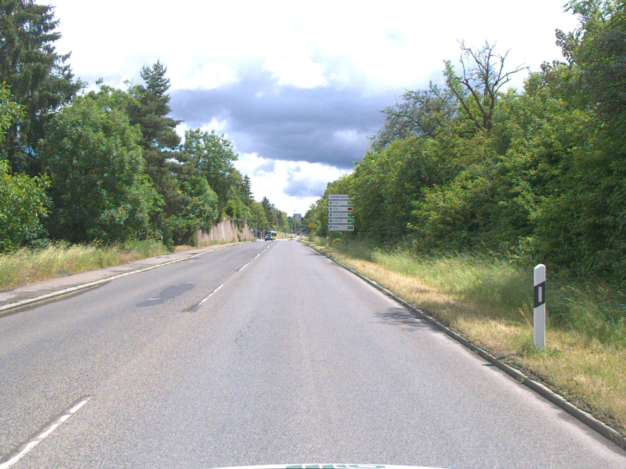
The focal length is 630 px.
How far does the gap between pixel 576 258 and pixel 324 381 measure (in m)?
10.1

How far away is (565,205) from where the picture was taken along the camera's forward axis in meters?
15.3

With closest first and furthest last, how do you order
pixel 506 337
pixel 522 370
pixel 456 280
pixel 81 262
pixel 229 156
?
pixel 522 370
pixel 506 337
pixel 456 280
pixel 81 262
pixel 229 156

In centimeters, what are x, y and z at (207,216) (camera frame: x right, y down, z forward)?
(-1063, -173, 6342)

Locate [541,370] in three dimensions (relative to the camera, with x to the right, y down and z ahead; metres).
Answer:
(2.41, 1.36, 6.69)

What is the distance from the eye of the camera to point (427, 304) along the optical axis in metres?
12.4

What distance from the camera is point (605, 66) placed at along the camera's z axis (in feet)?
38.8

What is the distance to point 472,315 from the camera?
10463 mm

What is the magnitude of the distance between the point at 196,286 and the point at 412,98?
30.5 m

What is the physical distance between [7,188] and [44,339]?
1117cm

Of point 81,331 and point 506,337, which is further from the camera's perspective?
point 81,331

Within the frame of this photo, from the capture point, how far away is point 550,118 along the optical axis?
75.4ft

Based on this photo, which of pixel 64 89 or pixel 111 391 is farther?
pixel 64 89

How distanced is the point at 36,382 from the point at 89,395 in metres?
1.01

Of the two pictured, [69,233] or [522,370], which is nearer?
[522,370]

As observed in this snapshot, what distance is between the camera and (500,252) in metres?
21.3

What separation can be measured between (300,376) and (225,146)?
68688 mm

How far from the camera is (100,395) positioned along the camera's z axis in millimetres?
5886

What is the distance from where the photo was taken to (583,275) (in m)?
14.2

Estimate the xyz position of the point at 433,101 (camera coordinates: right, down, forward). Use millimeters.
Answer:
(8127, -8585, 42821)

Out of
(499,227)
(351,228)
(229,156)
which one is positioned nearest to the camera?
(499,227)

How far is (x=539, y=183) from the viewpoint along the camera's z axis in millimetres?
19414

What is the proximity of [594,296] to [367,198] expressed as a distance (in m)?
31.4
